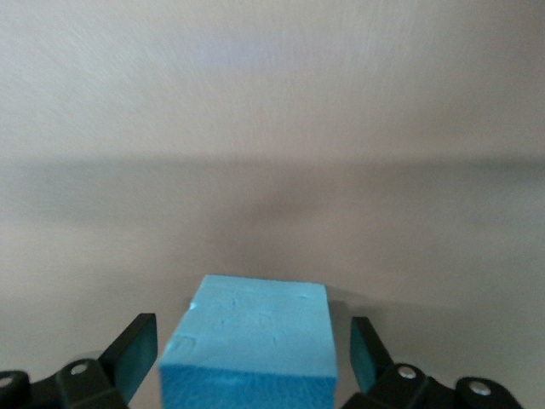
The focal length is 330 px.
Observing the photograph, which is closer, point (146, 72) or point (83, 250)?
point (146, 72)

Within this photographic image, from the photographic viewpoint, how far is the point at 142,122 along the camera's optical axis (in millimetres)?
140

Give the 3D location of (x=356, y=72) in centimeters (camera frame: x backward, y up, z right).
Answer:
(-13.1, 5.4, 3.2)

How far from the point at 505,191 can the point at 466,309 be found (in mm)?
58

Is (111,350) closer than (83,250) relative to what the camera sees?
Yes

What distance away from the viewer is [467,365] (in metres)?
0.16

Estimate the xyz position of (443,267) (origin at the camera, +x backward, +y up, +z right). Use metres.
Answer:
(-0.150, -0.027, 0.077)

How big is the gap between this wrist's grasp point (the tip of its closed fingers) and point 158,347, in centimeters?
5.1

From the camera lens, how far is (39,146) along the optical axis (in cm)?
14.6

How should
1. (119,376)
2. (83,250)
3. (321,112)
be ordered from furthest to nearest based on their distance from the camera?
(83,250) → (321,112) → (119,376)

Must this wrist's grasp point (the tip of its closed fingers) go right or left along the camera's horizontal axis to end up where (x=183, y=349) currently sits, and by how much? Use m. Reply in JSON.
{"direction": "left", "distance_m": 0.021}

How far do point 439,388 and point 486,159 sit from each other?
9.2cm

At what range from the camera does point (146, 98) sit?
0.451ft

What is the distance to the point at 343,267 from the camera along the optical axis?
0.500ft

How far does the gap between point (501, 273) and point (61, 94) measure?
21.0 centimetres

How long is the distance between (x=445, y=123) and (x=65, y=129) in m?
0.16

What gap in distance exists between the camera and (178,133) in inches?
5.53

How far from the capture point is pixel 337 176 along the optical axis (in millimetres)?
142

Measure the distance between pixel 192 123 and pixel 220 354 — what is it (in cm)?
9.1

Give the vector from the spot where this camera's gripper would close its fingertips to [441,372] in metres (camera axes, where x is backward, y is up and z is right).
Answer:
(-0.001, -0.021, 0.094)

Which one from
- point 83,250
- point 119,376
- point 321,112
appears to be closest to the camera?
point 119,376

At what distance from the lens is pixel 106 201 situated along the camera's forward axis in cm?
15.1

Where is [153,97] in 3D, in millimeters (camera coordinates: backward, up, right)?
(-137, 46, -51)

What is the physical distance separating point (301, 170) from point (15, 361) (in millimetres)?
185

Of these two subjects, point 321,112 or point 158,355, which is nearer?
point 321,112

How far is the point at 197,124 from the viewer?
0.14 metres

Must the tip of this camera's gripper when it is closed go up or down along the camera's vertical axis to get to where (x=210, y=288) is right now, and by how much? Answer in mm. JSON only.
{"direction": "up", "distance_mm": 27}
